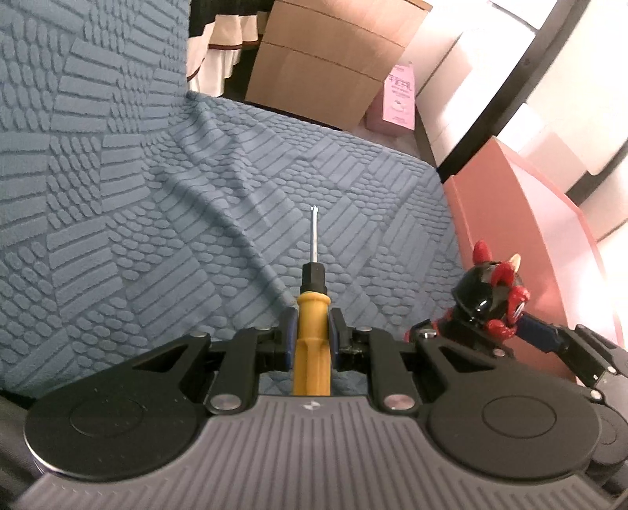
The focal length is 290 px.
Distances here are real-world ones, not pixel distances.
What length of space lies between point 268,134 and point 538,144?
70.3cm

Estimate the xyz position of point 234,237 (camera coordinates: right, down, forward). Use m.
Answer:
(-0.067, -0.006, 0.243)

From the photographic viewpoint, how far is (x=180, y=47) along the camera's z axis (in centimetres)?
23.9

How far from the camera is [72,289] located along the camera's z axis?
0.149m

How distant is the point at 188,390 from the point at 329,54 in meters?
0.913

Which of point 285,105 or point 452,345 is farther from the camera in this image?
point 285,105

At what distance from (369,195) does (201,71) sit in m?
0.467

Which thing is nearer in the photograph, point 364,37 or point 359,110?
point 364,37

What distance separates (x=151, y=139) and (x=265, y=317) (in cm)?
21.2

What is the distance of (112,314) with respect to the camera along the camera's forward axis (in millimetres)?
170

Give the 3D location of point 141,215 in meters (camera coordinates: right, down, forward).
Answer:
(-0.151, -0.026, 0.225)

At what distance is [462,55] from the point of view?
36.34 inches

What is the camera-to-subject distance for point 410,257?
30.0 cm

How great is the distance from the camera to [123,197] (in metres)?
0.213

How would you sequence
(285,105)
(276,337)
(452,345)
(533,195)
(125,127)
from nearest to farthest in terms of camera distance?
(452,345) → (276,337) → (125,127) → (533,195) → (285,105)

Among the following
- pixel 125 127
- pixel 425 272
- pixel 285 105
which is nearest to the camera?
pixel 125 127

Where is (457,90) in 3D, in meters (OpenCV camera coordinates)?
(0.576, -0.623, 0.962)

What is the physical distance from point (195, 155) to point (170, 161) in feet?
0.086

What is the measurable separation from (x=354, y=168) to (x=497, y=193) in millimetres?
175

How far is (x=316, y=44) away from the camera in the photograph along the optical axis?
0.717 meters

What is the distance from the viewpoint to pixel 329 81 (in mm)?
830

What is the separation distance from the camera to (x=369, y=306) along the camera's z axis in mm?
256

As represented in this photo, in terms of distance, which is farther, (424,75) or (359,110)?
(424,75)
